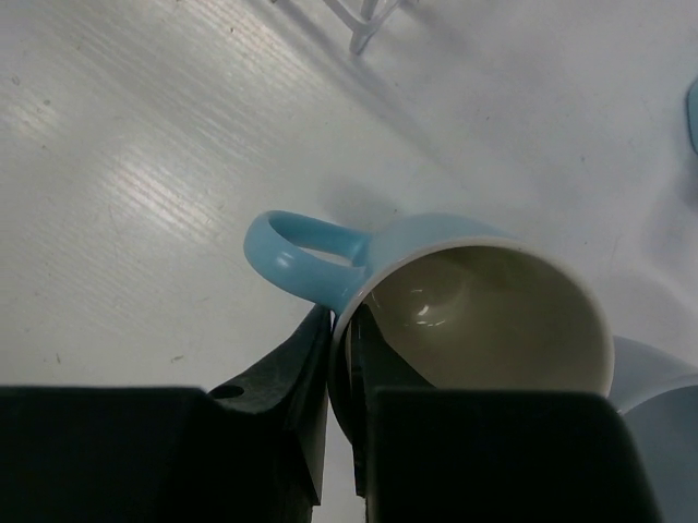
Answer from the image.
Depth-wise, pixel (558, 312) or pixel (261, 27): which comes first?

Pixel (558, 312) is closest.

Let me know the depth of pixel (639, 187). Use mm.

Looks like 225 mm.

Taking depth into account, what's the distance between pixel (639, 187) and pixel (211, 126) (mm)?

My estimate is 221 mm.

